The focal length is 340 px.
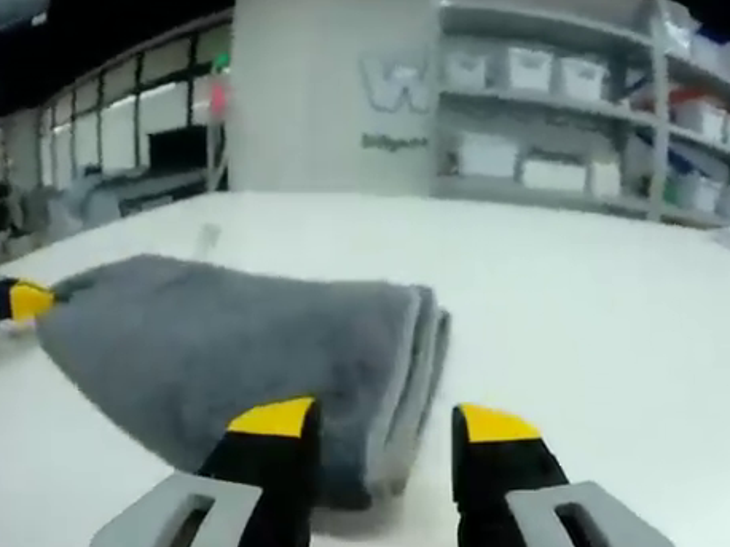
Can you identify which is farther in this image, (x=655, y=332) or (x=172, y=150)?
(x=172, y=150)

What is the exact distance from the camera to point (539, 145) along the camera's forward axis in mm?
2150

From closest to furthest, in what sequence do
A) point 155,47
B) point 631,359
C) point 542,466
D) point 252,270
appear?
point 542,466
point 631,359
point 252,270
point 155,47

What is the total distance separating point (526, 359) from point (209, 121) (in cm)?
272.8

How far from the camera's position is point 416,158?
2407 millimetres

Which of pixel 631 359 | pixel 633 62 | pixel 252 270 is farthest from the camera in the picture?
pixel 633 62

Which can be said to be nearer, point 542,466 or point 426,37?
point 542,466

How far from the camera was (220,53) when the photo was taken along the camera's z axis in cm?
280.2

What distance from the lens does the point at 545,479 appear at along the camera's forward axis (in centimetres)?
6.4

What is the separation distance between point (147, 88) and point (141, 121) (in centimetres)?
43.3

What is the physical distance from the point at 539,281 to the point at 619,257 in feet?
0.729

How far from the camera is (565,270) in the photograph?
0.391 metres

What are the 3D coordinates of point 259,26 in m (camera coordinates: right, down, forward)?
(-0.887, -1.977, 2.107)

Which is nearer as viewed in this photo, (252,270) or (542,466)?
(542,466)

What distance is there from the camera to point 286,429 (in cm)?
9.0

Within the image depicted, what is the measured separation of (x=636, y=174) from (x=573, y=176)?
77.9 cm

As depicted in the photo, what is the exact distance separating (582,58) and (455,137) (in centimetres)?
130.4

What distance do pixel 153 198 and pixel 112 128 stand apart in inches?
110.07

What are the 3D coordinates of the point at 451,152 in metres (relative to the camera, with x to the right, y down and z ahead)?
(0.578, -0.803, 2.104)

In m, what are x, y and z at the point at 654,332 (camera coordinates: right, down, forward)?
(0.270, 0.062, 0.229)

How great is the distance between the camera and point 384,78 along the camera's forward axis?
7.348ft

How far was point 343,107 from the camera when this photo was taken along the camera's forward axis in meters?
2.371

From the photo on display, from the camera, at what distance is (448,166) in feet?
7.046
